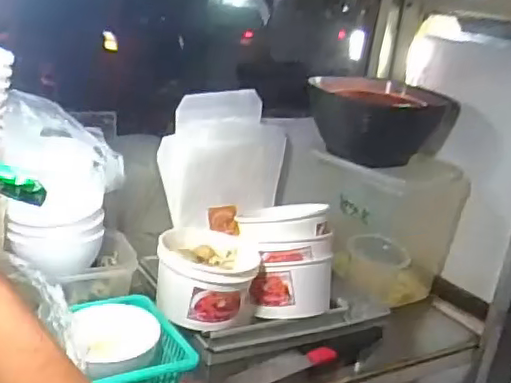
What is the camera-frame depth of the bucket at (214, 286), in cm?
67.3
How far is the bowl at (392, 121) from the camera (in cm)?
78.5
